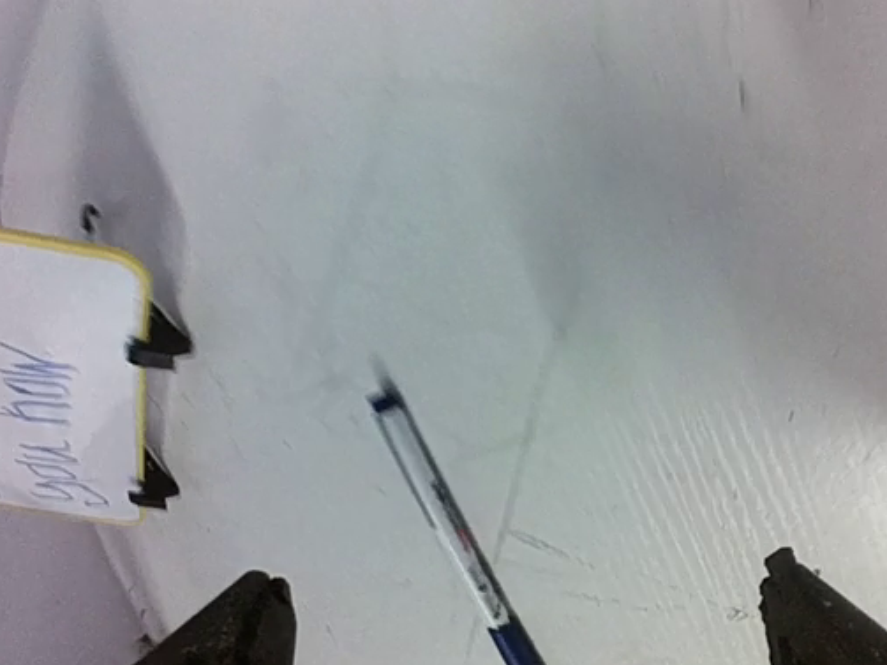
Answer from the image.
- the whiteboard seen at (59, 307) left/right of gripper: Left
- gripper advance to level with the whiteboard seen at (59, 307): 18.1 centimeters
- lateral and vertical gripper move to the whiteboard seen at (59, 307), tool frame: Left by 25.7 centimeters; down by 3.3 centimeters
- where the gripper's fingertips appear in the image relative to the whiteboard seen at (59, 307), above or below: Below
